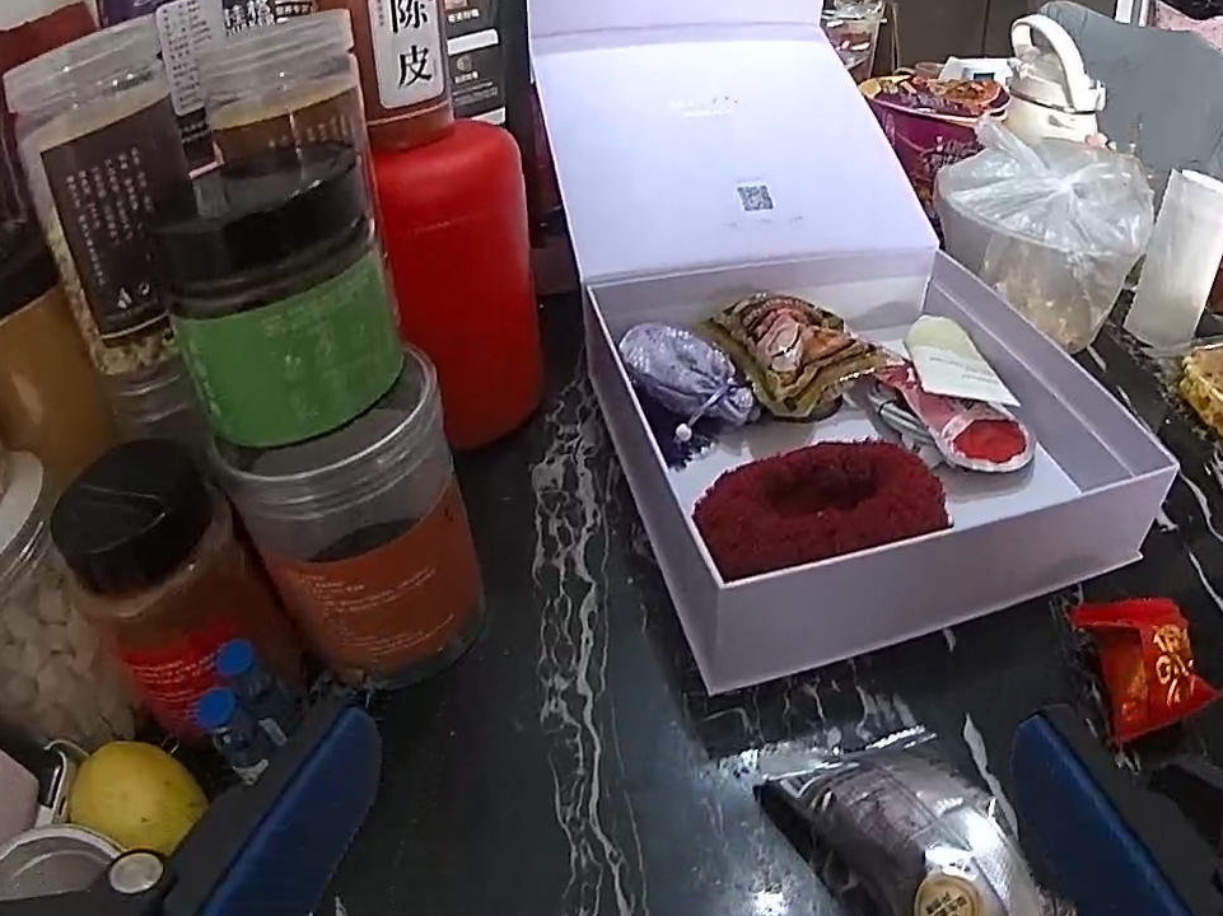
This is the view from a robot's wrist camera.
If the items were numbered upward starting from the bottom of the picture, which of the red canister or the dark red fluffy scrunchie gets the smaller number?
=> The dark red fluffy scrunchie.
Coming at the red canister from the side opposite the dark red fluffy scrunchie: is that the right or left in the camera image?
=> Left.
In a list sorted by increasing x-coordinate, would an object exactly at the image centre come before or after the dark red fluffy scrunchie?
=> Before.
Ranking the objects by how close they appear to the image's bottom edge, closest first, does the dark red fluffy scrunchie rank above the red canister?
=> Yes.
